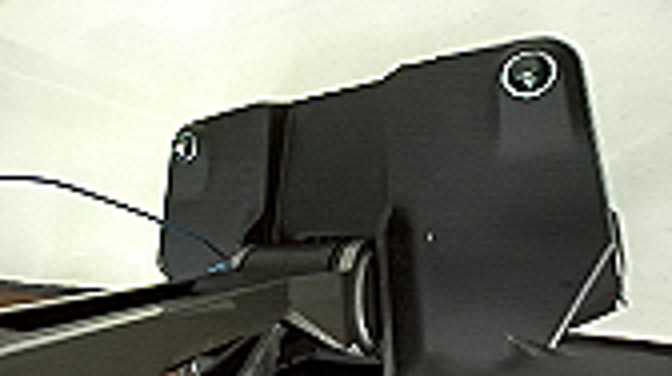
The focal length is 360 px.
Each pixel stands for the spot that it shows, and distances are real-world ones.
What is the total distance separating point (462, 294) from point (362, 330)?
0.393ft

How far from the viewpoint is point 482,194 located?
41.0 centimetres

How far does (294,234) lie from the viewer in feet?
1.770

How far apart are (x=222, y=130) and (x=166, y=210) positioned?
177 mm

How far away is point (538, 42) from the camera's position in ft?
1.350

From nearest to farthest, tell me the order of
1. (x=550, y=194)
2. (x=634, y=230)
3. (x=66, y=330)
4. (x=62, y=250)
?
(x=66, y=330) < (x=550, y=194) < (x=634, y=230) < (x=62, y=250)

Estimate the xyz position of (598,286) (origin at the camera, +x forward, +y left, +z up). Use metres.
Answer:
(0.353, -0.257, -0.096)

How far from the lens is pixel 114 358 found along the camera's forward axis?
7.13 inches

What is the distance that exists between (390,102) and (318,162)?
148mm

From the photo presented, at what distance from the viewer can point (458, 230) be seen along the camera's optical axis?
411 mm

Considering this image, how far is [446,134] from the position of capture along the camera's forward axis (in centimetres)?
43.6

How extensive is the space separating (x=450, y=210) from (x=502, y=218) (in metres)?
0.055

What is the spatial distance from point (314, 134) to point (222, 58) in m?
0.572

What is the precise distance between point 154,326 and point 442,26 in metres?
0.757

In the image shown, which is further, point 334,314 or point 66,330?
point 334,314

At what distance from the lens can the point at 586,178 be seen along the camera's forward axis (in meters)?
0.372

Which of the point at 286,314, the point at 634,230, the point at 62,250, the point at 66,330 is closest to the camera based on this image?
the point at 66,330

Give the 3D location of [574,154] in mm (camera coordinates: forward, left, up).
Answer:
(380, -251, 36)

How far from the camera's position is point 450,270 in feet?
1.331

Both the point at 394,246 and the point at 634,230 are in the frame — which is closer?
the point at 394,246

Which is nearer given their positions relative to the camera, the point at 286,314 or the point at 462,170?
the point at 286,314

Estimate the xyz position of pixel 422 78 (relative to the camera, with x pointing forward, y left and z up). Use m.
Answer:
(0.462, -0.111, 0.141)

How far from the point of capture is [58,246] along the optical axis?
1.227m
